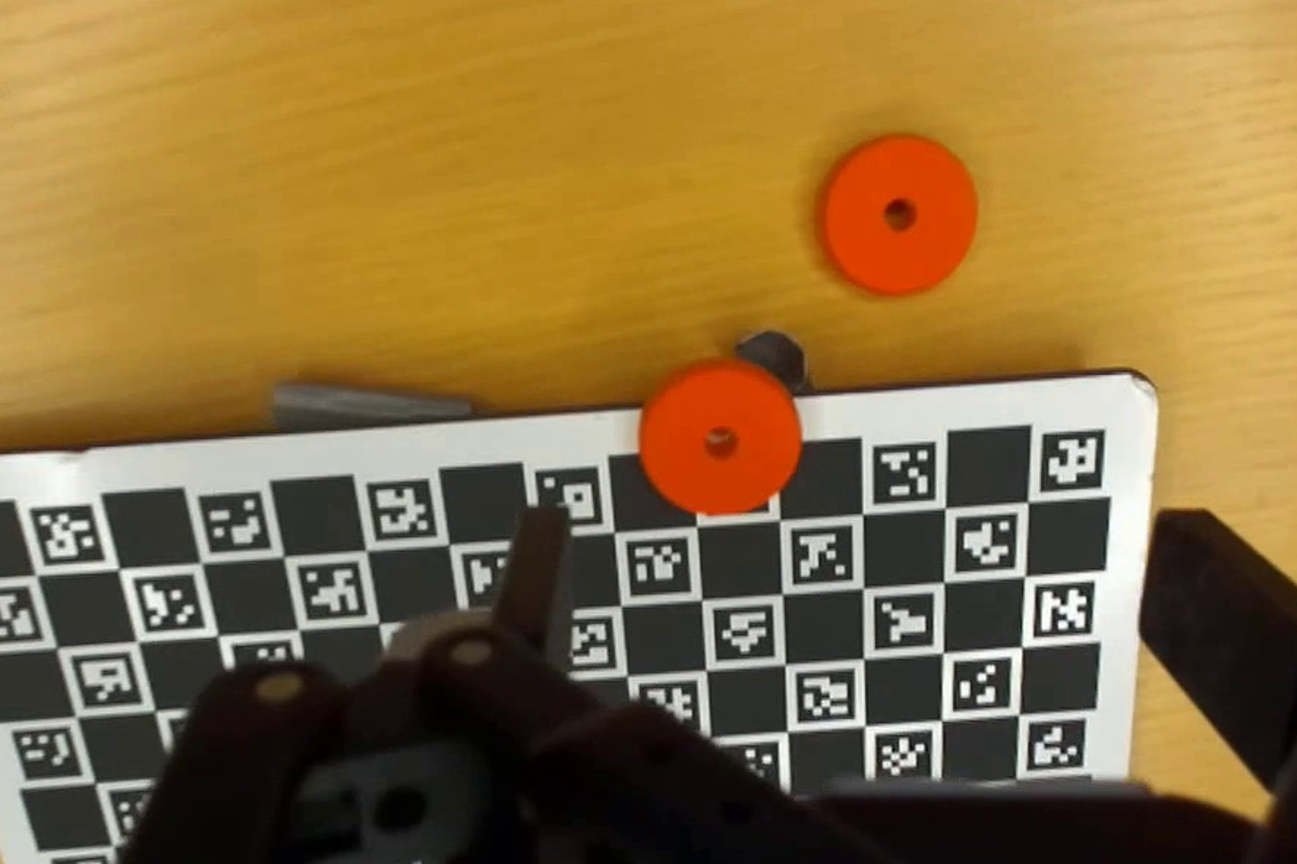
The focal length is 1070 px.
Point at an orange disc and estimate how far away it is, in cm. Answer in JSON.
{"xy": [899, 205], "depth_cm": 25.5}
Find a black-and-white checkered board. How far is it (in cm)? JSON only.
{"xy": [880, 630], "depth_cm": 27.0}
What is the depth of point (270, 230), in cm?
25.9
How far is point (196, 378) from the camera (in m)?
0.268
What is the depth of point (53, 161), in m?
0.254
